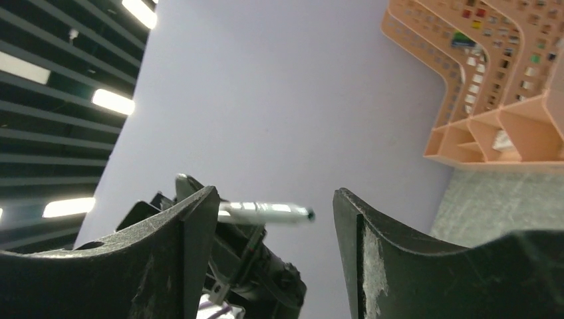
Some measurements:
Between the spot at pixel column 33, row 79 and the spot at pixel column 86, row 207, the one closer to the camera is the spot at pixel column 33, row 79.
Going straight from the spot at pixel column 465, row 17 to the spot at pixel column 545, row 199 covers 0.309 m.
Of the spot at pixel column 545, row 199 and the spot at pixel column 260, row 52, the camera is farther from the spot at pixel column 260, row 52.
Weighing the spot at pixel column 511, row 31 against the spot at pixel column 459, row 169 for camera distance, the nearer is the spot at pixel column 511, row 31.
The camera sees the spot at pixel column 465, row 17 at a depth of 0.477 m.
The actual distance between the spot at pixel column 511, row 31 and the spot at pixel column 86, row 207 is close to 2.912 m.
